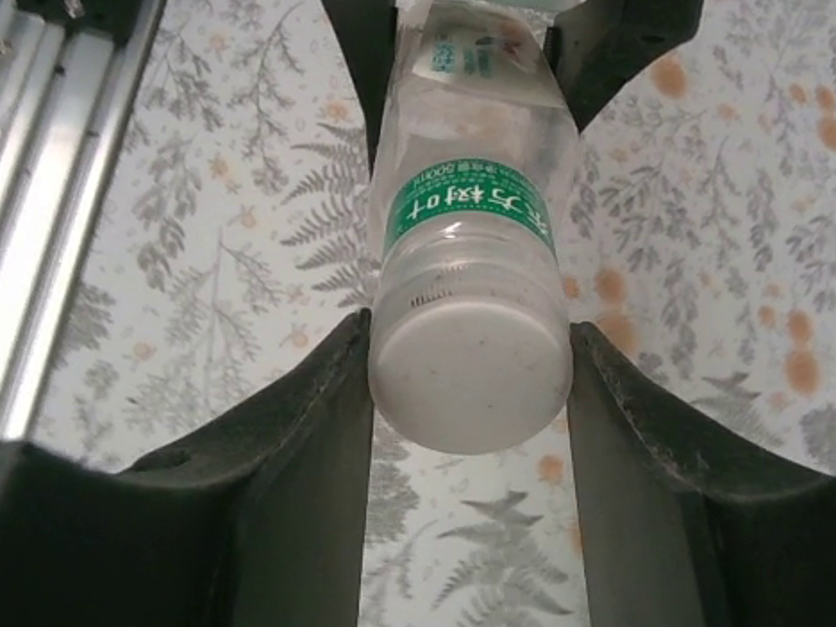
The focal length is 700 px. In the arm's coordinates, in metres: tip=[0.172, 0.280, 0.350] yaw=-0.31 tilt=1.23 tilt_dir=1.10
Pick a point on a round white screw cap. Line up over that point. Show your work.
Round white screw cap: pixel (472, 370)
Going straight down, the gripper lands at: (475, 335)
Gap right in the picture: about -0.006 m
Gap up in the picture: about -0.010 m
Picture right, in the arm's axes = (cos(yaw), sin(yaw)) = (cos(-0.31), sin(-0.31)) = (0.952, -0.305)
Picture up, in the arm's axes = (-sin(yaw), cos(yaw)) = (0.305, 0.952)
Move = gap right * picture right + gap up * picture up = -0.006 * (0.952, -0.305) + (-0.010) * (0.305, 0.952) = (-0.009, -0.008) m
Target = tip + move = (0.172, 0.280) + (-0.009, -0.008) = (0.163, 0.272) m
Length of the move = sqrt((-0.009)^2 + (-0.008)^2) = 0.012 m
Lined up to begin with (within 0.02 m)? 0.012 < 0.02, so yes
